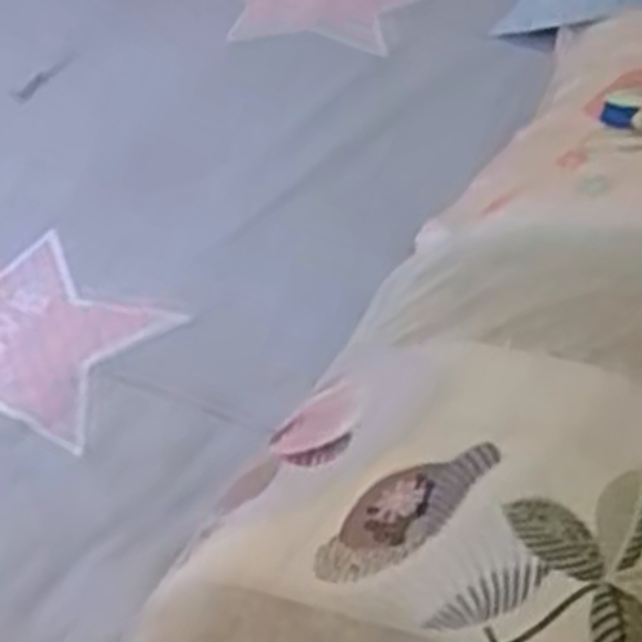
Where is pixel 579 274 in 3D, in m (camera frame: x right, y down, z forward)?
(0.179, -0.033, 0.857)

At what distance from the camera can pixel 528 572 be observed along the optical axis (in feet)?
2.240

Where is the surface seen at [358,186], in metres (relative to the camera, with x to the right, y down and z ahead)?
(0.036, -0.131, 1.189)

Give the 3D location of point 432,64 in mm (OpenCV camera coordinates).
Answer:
(113, -260, 1232)

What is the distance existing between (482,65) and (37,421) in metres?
0.578

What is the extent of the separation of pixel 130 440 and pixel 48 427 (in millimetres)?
68

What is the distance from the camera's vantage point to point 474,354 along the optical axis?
81.7cm

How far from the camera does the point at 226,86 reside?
4.232ft

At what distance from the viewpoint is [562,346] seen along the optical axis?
2.622ft

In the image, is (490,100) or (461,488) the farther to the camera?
(490,100)

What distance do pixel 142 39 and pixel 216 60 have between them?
96 millimetres

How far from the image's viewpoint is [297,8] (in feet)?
4.104

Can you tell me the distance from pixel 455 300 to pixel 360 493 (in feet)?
0.628

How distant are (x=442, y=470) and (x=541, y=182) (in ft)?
1.243

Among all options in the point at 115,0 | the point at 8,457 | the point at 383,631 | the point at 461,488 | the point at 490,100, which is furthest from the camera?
the point at 115,0

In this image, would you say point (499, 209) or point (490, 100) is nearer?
point (499, 209)

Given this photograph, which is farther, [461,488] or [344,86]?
[344,86]

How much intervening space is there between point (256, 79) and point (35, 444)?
506 millimetres

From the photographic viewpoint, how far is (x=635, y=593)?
68.6 centimetres

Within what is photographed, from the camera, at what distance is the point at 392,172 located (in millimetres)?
1181

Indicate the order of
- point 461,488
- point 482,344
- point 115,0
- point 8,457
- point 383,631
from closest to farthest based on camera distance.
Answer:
point 383,631 < point 461,488 < point 482,344 < point 8,457 < point 115,0

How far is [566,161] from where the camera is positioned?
1.036m

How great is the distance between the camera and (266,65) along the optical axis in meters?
1.270
